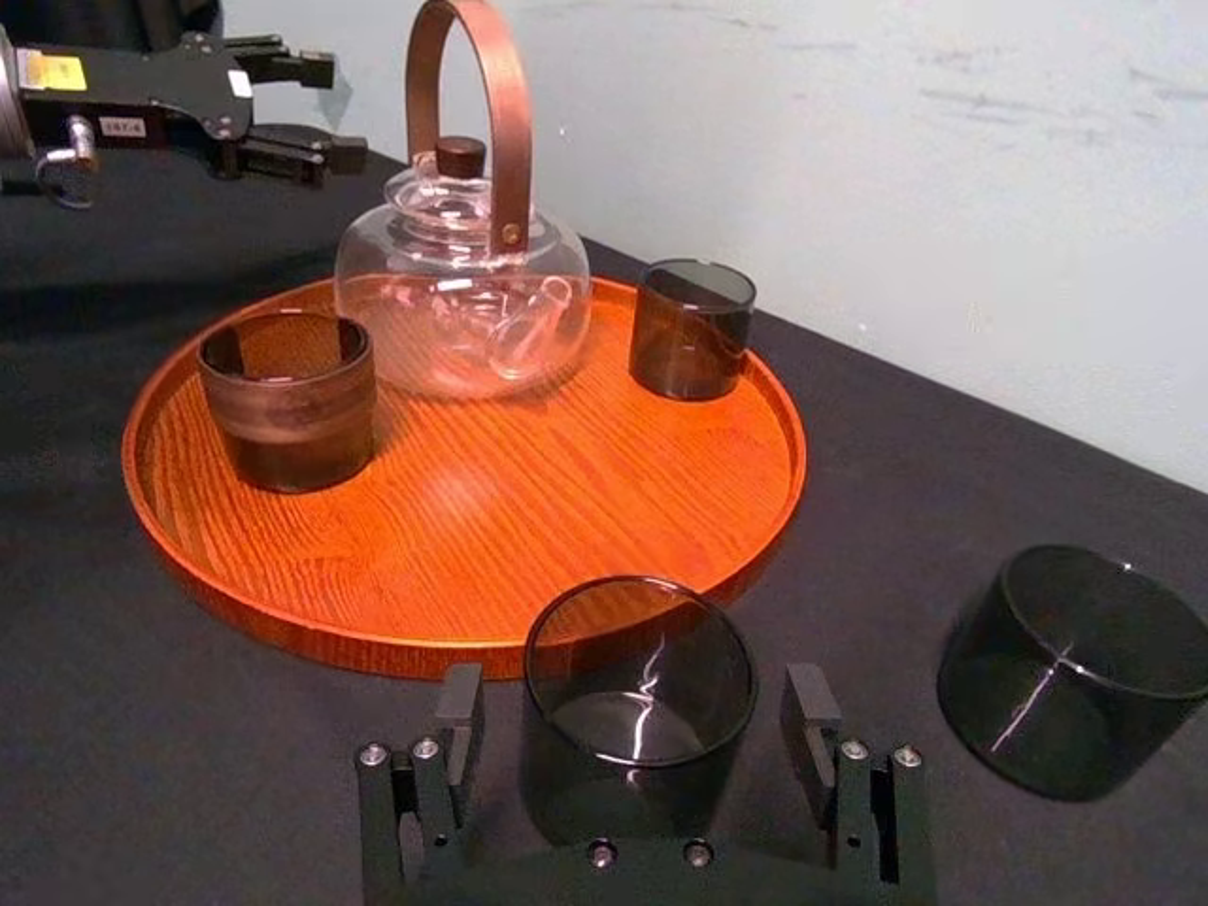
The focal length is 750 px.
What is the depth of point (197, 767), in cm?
22.8
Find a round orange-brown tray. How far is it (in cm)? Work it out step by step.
Location: (474, 512)
Opposite edges: (144, 529), (800, 424)
Size in the image = √((800 - 144)² + (529 - 424)²) = 664 px
True size ≈ 30.0 cm
Distance = focal length × true size / size in the image = 750 × 30.0 / 664 = 33.9 cm
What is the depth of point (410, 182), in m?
0.384
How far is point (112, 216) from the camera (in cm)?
57.9
